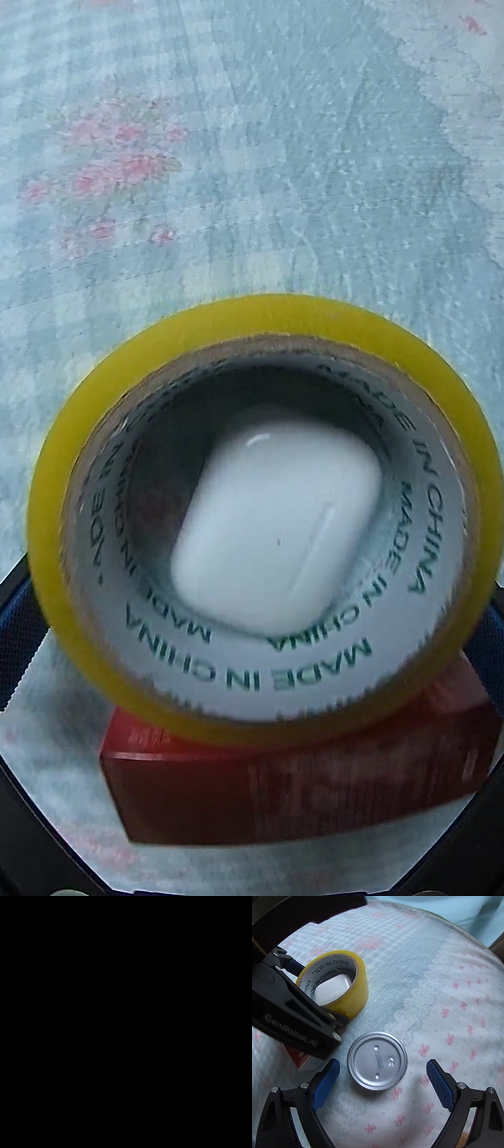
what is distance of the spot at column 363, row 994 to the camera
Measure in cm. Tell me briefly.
Close to 13.5 centimetres.
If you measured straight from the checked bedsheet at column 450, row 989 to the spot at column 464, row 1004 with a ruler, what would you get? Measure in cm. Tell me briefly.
About 3.3 centimetres apart.
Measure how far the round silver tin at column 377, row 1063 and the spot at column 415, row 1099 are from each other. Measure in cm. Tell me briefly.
7.4 centimetres
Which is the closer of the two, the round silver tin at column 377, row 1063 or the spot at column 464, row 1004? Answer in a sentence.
That would be the round silver tin at column 377, row 1063.
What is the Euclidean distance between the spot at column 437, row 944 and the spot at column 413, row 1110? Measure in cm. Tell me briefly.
Around 29.7 centimetres, point to point.
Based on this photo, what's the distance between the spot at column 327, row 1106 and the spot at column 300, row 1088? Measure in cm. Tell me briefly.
About 7.6 centimetres, straight-line.
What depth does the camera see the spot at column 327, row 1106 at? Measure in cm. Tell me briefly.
11.2 centimetres from the camera.
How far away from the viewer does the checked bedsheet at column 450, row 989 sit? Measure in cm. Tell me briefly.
Estimated at 15.5 centimetres.
